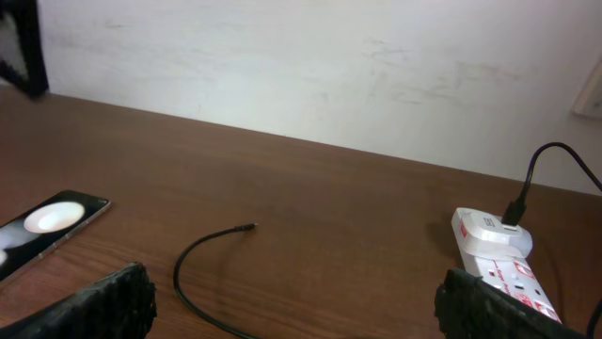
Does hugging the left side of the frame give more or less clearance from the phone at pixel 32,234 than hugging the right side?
less

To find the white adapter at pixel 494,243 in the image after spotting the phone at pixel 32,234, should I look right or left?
right

